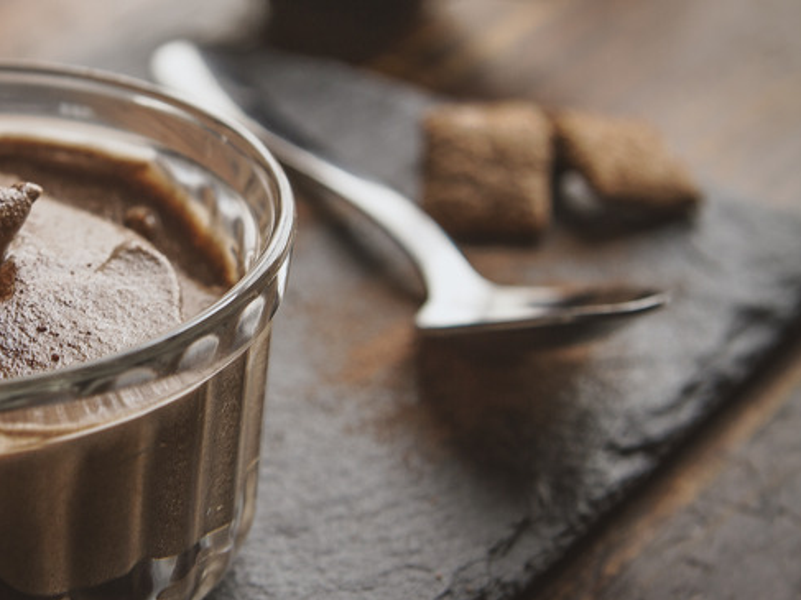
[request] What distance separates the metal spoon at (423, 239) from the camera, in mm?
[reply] 333 millimeters.
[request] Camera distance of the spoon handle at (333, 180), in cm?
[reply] 34.6 centimeters.
